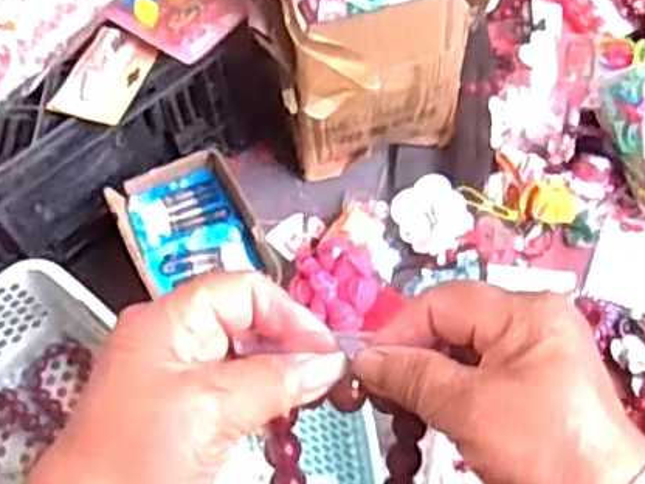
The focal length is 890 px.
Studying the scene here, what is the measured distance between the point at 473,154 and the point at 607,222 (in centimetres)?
15.4

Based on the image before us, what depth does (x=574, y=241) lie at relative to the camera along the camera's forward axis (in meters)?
0.857

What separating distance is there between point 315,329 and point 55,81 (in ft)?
1.597

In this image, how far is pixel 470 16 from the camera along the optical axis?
712 millimetres

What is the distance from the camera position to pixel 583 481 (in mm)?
280

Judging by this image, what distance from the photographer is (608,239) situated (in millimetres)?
879

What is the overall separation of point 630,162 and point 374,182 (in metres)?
0.256

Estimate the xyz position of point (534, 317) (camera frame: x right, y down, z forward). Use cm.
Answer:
(7.4, 2.6, 30.2)

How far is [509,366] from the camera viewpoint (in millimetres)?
298

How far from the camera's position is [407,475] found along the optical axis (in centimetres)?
35.1

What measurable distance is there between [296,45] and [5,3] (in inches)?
8.31

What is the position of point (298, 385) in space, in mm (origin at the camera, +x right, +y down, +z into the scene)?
(-7, 52, 330)

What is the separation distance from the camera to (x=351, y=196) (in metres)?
0.891

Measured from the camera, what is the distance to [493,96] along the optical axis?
0.873m

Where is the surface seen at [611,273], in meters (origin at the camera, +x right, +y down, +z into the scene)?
(0.291, 0.032, 0.866)

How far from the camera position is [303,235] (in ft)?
2.866

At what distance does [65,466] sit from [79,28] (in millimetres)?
486
